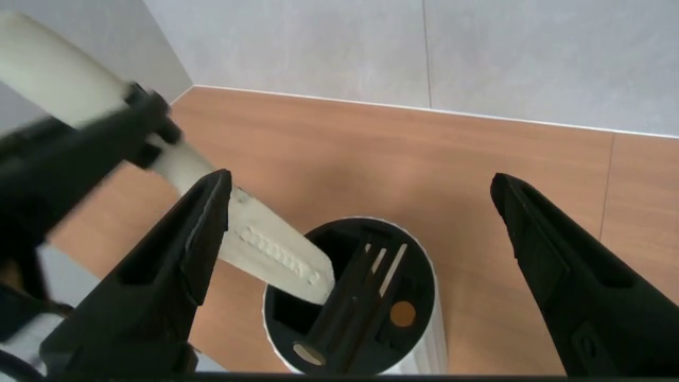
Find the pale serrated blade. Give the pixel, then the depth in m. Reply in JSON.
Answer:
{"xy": [274, 253], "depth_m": 0.261}

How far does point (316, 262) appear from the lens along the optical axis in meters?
0.291

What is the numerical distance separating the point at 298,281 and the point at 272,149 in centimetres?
60.8

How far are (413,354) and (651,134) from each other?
23.94 inches

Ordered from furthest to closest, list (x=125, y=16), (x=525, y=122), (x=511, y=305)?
1. (x=125, y=16)
2. (x=525, y=122)
3. (x=511, y=305)

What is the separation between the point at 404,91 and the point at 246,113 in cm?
47.2

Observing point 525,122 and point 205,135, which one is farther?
point 205,135

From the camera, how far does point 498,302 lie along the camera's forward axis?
0.462m

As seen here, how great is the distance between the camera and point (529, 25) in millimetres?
542

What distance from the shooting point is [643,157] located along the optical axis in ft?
1.855

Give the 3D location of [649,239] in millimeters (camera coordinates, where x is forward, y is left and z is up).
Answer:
(475, -437, -68)

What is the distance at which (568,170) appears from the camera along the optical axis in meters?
0.577

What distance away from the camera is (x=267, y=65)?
0.905 meters

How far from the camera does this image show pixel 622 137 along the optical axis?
0.589 metres

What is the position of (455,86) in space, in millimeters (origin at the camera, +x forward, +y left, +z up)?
(683, -236, 206)

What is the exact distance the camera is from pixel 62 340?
0.205 feet

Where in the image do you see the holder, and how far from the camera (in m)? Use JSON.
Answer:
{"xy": [429, 317], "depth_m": 0.265}

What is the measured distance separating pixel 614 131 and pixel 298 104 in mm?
694

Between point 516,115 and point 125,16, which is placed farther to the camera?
point 125,16
